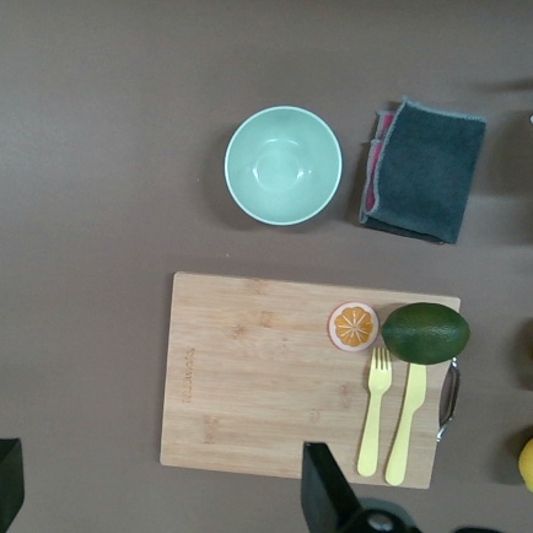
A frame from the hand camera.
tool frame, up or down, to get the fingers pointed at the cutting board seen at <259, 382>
Move the gripper down.
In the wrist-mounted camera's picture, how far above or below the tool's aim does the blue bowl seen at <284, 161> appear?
Just 5.9 in up.
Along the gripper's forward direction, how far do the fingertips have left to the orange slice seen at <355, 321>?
Roughly 14.9 in ahead of the tips.
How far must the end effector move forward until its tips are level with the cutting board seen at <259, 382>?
About 15.3 in, forward only.
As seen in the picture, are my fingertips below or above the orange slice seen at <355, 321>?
The fingertips appear below the orange slice seen at <355, 321> in the picture.
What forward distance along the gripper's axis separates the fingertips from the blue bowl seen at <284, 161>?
15.0 in.
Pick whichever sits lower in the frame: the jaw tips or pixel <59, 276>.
The jaw tips are lower in the frame.
